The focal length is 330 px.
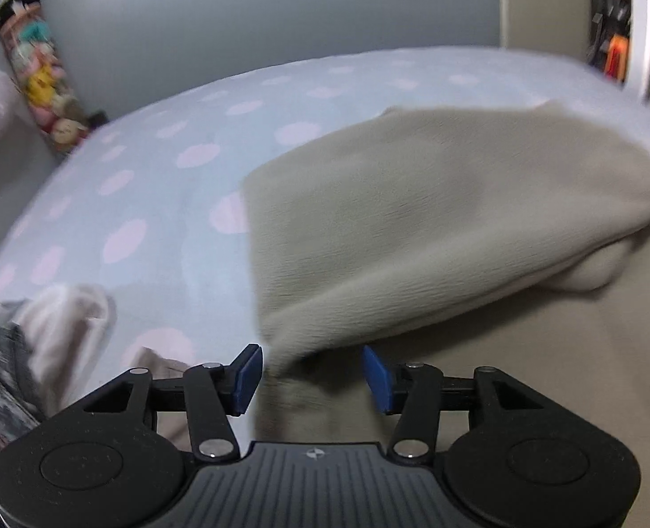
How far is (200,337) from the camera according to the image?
23.2cm

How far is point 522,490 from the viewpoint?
0.137ft

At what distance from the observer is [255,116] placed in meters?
0.52

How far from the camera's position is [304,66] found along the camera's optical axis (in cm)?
73.6

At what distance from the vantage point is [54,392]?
0.19m

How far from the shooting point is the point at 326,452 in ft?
0.20

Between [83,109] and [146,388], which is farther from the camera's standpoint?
[83,109]

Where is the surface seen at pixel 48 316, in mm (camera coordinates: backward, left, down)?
(-213, 243, 45)

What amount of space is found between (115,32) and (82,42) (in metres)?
0.20

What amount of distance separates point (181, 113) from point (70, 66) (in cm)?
124.5

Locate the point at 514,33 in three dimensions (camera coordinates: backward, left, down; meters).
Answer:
(-1.180, -0.981, -1.189)

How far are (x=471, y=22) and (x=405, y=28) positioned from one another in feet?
1.18

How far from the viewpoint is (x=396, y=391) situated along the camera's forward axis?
9.5 cm

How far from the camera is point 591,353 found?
174 millimetres

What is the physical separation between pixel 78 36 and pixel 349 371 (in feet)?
6.07

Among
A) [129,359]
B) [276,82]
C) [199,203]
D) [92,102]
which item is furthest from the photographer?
[92,102]

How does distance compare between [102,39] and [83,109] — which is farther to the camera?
[83,109]

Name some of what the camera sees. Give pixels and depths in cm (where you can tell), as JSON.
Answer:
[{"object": "beige fleece garment", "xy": [424, 224]}, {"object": "dotted bedsheet", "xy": [143, 188], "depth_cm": 40.7}]
